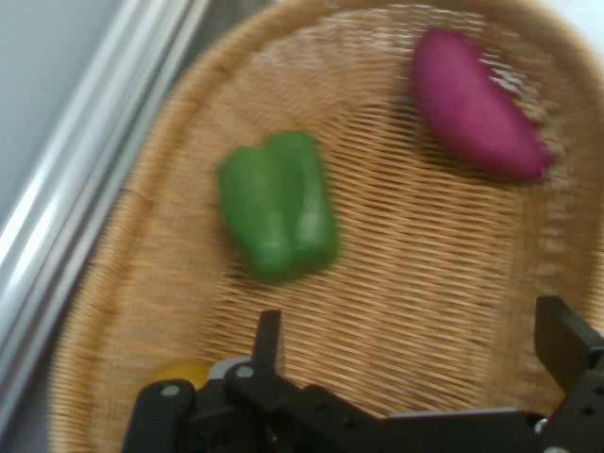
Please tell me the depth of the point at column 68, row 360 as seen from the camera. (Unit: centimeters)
30.9 centimeters

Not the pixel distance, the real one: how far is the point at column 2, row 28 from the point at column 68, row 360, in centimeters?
26.7 centimeters

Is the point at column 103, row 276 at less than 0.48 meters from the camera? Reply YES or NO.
YES

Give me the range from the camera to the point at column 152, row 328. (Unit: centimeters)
34.3 centimeters

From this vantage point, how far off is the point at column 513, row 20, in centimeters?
31.1 centimeters

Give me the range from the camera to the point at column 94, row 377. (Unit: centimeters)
31.9 centimeters

